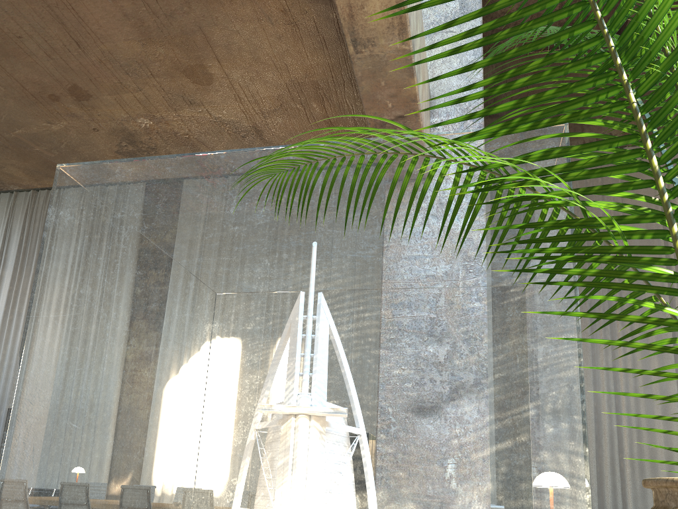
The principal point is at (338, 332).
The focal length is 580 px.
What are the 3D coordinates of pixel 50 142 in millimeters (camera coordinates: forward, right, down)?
(5018, -2487, -1641)

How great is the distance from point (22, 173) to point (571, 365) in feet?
167

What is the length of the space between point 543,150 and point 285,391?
3685 cm

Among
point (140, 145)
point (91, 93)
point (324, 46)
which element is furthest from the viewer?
point (140, 145)

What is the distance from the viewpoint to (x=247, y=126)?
464 centimetres

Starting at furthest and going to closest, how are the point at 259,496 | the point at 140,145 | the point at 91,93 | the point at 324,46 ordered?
the point at 259,496
the point at 140,145
the point at 91,93
the point at 324,46

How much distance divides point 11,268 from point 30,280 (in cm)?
77

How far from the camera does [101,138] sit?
4.91m

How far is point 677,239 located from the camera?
1.07 feet

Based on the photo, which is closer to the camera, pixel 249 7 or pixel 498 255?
pixel 249 7

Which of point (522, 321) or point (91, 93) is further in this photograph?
point (522, 321)

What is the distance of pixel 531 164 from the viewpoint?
5791cm

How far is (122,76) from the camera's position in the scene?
13.6 feet

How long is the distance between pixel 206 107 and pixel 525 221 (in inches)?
174

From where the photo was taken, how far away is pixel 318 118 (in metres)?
4.50

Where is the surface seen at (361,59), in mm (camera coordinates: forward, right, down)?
(3126, 119, -1467)

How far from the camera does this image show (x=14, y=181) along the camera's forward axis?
5717 millimetres

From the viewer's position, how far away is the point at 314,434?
3636 cm

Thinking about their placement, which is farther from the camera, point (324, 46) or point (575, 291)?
point (575, 291)

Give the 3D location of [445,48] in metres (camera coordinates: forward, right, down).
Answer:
(4.52, 0.83, -2.21)

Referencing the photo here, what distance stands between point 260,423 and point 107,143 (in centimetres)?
3256

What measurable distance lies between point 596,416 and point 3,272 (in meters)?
15.0

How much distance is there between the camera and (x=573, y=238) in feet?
1.28
